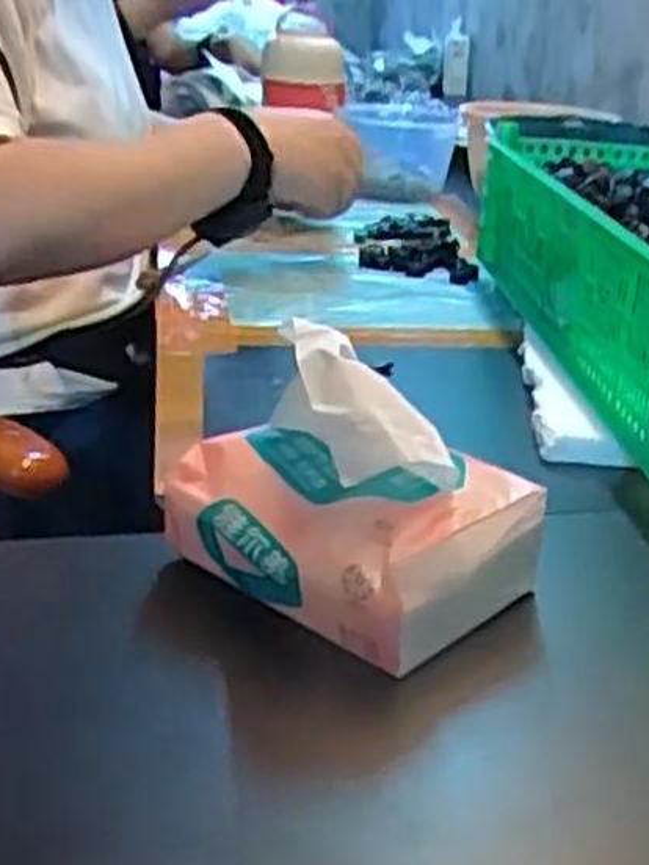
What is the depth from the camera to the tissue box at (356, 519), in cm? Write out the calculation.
Edge pixels: (199, 439), (461, 638)
Actual span across the line of sight ≈ 13.6 cm
Span in pixels = √((461 − 199)² + (638 − 439)²) = 329 px
Focal length ≈ 1070 px
Depth = focal length × actual span ÷ span in pixels = 1070 × 13.6 ÷ 329 = 44.2 cm
